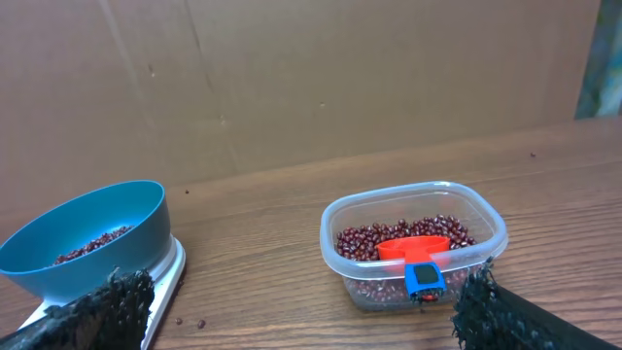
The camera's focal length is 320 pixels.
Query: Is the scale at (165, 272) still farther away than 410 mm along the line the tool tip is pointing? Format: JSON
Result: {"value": false}
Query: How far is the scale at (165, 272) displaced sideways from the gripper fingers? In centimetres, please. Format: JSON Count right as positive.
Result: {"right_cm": -16.8}
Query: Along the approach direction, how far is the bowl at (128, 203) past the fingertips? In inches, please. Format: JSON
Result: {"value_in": 11.8}
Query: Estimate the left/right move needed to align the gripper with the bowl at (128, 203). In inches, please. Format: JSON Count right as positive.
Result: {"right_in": -9.8}
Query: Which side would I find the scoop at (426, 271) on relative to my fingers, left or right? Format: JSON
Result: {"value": "right"}
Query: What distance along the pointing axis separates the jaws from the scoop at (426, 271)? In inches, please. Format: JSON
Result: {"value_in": 3.4}
